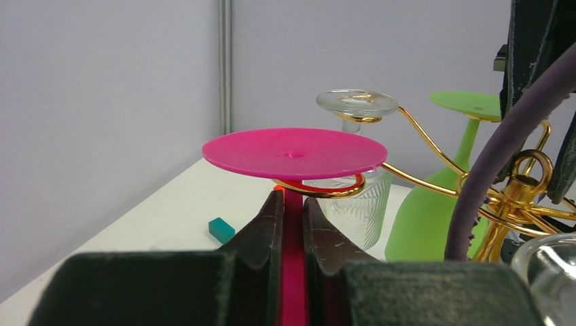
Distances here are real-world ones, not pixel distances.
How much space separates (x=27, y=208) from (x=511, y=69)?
1.904 feet

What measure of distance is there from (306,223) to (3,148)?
47.5 centimetres

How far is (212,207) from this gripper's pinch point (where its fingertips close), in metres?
0.521

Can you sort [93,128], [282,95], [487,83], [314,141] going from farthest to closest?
[282,95] > [487,83] > [93,128] > [314,141]

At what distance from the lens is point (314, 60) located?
0.790 m

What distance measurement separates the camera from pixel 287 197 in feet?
0.401

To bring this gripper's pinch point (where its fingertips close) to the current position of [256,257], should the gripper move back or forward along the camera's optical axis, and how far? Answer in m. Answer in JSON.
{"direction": "back", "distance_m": 0.078}

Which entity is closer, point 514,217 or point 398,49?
point 514,217

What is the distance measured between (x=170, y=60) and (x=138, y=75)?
0.324ft

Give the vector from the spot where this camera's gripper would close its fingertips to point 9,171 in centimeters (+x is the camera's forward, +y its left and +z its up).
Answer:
(24.5, 38.5, 0.8)

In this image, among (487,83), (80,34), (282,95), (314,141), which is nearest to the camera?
(314,141)

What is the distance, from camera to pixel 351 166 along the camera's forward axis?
10.5cm

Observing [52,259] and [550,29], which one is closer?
[550,29]

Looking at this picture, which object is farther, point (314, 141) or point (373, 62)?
point (373, 62)

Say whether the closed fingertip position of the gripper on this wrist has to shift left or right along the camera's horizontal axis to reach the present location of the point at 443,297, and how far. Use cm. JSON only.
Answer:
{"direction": "right", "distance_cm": 1.6}

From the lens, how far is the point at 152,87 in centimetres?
61.5

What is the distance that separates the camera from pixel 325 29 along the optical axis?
750 mm

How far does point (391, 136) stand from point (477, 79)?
24.1 centimetres

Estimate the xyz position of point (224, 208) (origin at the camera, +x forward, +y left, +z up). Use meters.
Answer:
(0.635, 0.148, -0.099)

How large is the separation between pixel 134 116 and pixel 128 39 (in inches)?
5.65

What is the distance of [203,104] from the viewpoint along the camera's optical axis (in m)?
0.812

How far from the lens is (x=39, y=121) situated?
0.417 metres

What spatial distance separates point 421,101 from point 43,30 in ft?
2.510

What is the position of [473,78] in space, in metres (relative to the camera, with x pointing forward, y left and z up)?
(0.702, -0.437, 0.204)

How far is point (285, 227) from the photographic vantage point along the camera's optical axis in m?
0.108

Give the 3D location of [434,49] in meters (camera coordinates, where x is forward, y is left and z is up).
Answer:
(0.700, -0.340, 0.272)

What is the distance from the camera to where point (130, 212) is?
1.959 feet
